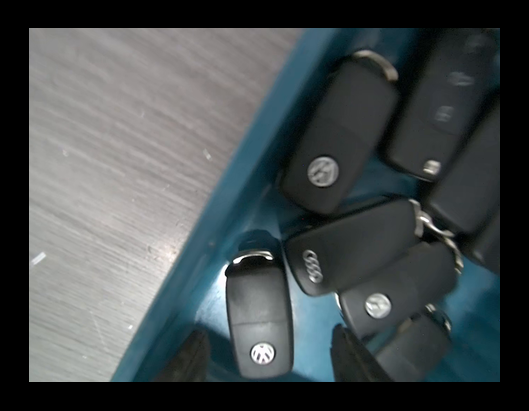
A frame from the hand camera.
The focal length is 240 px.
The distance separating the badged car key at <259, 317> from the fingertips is 2.0 cm.
